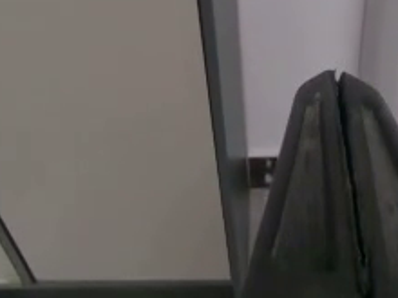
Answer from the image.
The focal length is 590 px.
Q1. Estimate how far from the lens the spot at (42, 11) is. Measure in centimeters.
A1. 44.8 cm.

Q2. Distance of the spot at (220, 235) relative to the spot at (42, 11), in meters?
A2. 0.302 m.

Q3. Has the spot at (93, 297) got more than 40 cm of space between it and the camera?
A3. Yep.

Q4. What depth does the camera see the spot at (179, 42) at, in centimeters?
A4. 45.8 cm.

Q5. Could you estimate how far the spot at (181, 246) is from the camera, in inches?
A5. 25.7 in.

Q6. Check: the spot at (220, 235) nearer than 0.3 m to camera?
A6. Nope.

